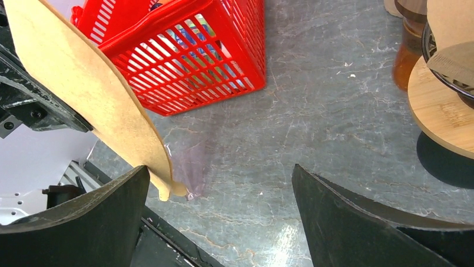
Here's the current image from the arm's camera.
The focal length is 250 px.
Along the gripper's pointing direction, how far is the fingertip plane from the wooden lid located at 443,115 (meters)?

0.054 meters ahead.

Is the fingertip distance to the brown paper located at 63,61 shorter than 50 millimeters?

no

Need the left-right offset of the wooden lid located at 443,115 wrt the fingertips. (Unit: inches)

Looks like 6.7 inches right.

